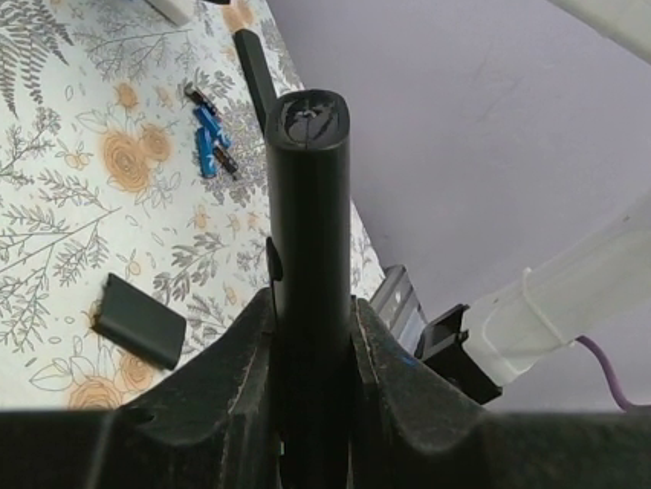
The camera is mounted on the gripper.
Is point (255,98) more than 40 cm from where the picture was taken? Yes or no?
yes
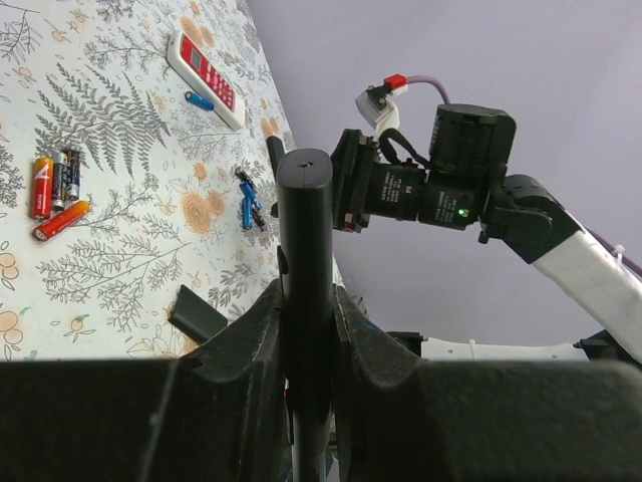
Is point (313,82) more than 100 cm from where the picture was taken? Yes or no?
no
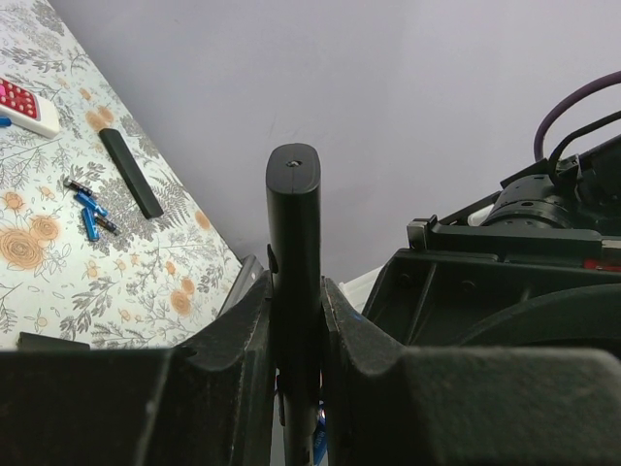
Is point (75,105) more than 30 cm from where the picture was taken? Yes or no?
yes
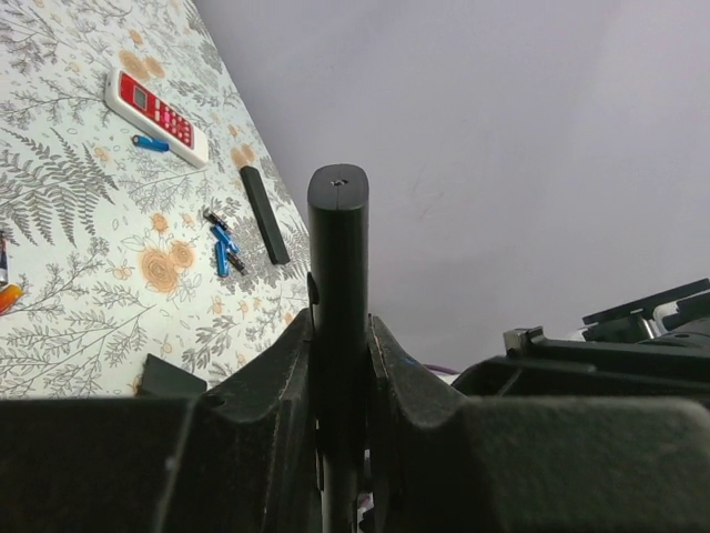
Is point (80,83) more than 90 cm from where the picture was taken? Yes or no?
no
